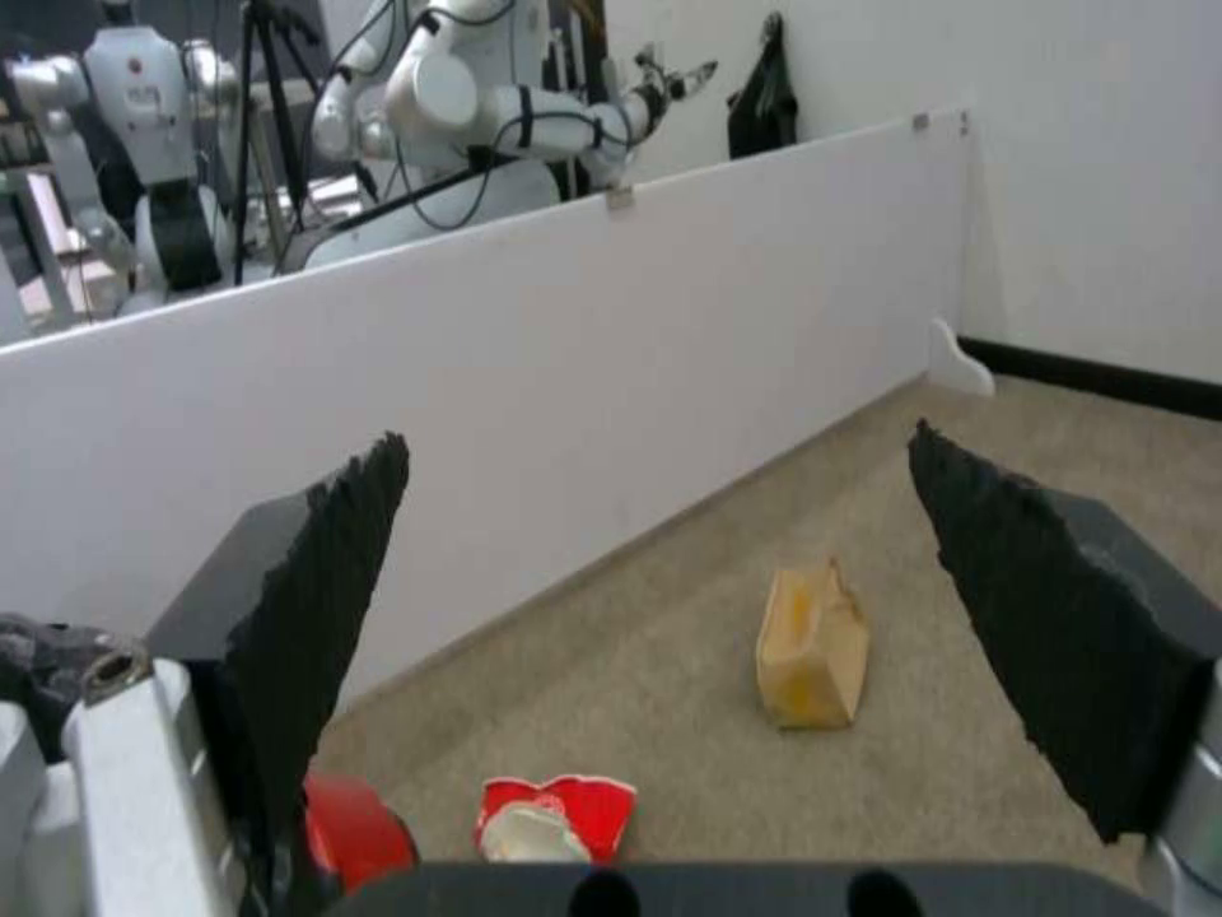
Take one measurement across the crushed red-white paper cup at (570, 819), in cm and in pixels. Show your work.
Actual size ≈ 14.8 cm
Edges: (478, 818), (628, 820)
Size in the image = √((628 − 478)² + (820 − 818)²) = 150 px
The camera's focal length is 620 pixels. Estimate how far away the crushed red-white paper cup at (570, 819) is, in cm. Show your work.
Distance = focal length × actual size ÷ size in the image = 620 × 14.8 ÷ 150 = 61.2 cm
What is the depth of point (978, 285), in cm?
130.4
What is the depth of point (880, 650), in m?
0.746
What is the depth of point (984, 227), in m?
1.271
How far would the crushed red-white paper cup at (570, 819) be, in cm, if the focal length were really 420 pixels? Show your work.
Distance = focal length × actual size ÷ size in the image = 420 × 14.8 ÷ 150 = 41.4 cm
